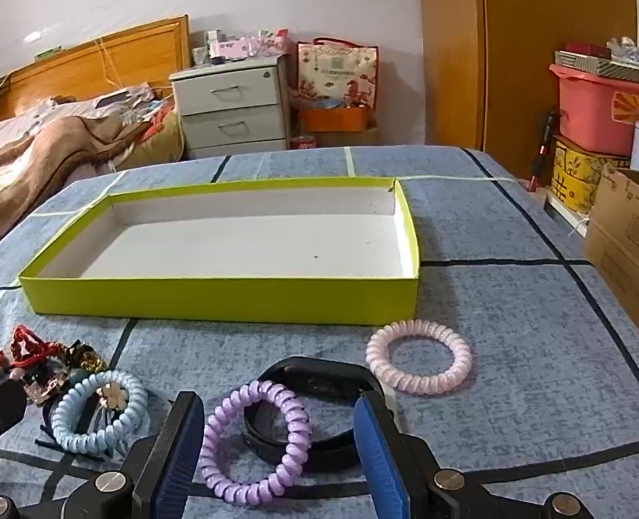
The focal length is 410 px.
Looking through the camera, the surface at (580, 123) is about 34 in away.
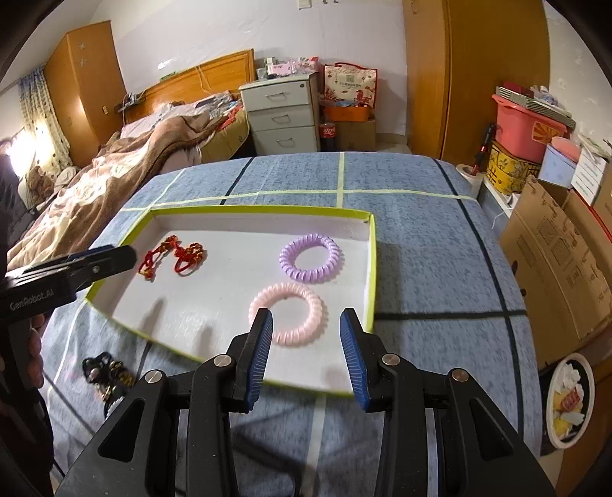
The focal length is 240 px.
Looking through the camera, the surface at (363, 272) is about 8 in away.
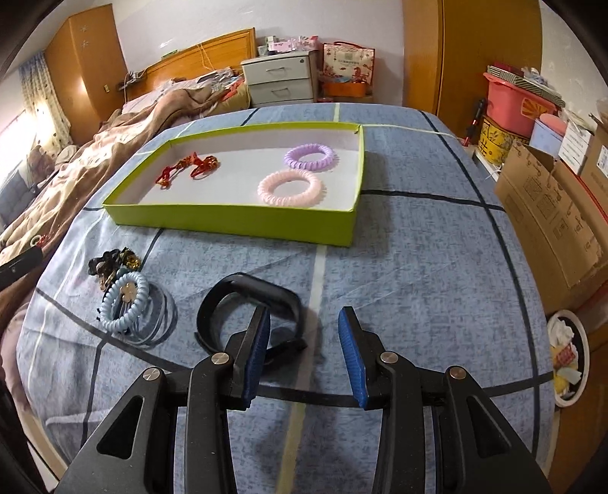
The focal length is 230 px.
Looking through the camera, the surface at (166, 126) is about 26 in away.
